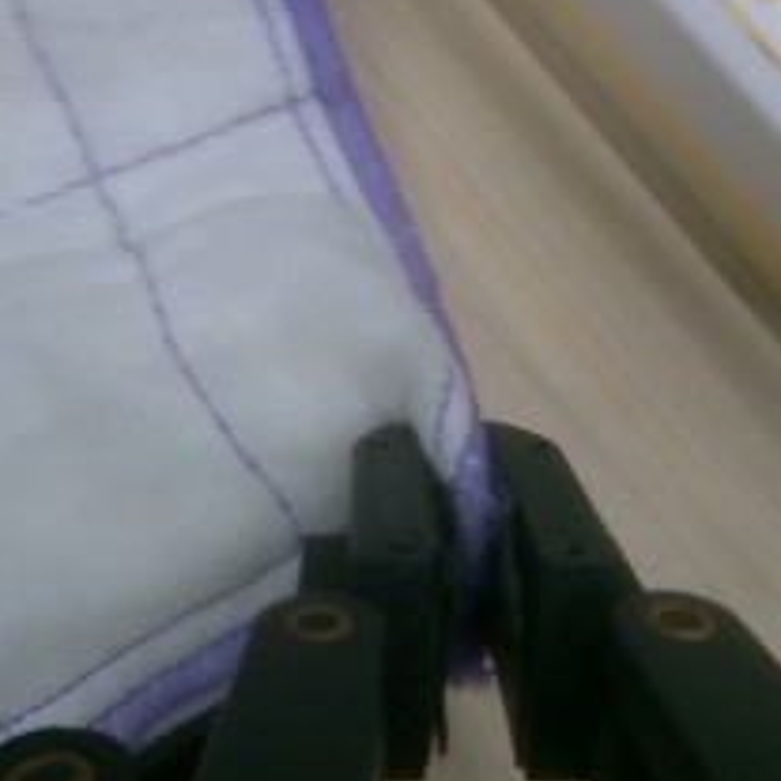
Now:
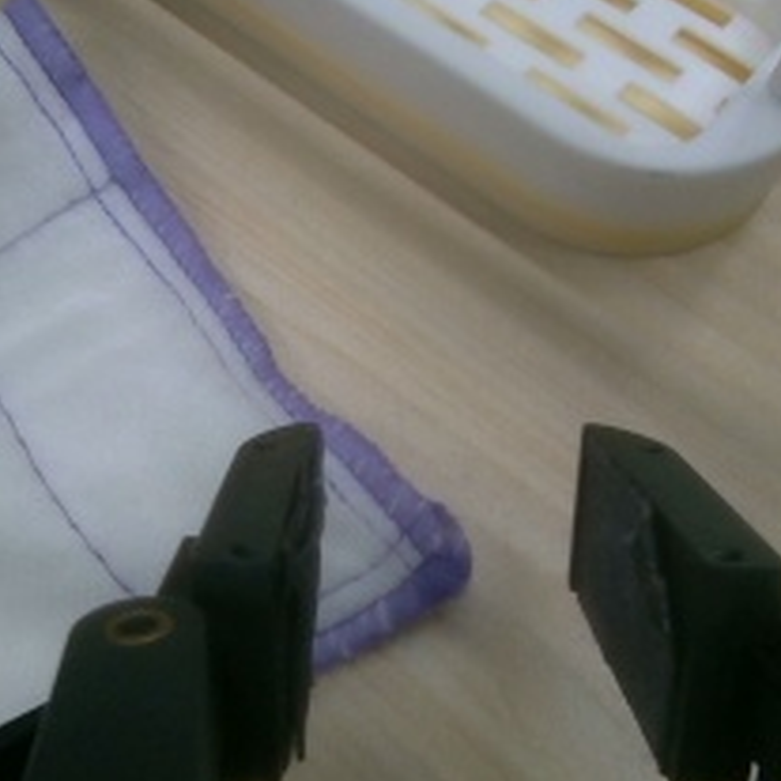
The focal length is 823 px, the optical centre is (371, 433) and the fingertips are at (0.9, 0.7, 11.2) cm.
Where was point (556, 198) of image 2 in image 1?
out of view
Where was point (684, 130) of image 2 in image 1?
out of view
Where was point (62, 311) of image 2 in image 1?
[234, 215]
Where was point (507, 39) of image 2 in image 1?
out of view
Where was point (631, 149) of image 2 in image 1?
out of view
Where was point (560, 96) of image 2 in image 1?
out of view
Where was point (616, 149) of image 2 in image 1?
out of view
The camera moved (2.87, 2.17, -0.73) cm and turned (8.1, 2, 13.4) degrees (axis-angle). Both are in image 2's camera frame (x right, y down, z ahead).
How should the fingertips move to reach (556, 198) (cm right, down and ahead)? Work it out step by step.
In image 1: out of view, so can't triangulate
Depth by eye ~ 14.4 cm
Right of the camera = (x - centre x) * depth / focal length = (556 - 371) * 14.4 / 823 = 3.2 cm
Down from the camera = (y - centre y) * depth / focal length = (198 - 433) * 14.4 / 823 = -4.1 cm
Offset = (right, down, depth) - fingertips = (3.2, -4.1, 14.4) - (0.9, 0.7, 11.2) = (2.3, -4.8, 3.2) cm
If I closed now, would that point be between the fingertips? no
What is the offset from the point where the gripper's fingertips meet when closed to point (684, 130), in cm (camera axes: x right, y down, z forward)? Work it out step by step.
In image 1: out of view, so can't triangulate
Depth by eye ~ 14.9 cm
Right of the camera = (x - centre x) * depth / focal length = (684 - 371) * 14.9 / 823 = 5.7 cm
Down from the camera = (y - centre y) * depth / focal length = (130 - 433) * 14.9 / 823 = -5.5 cm
Offset = (right, down, depth) - fingertips = (5.7, -5.5, 14.9) - (0.9, 0.7, 11.2) = (4.8, -6.2, 3.7) cm
If I closed now, would that point be between the fingertips? no
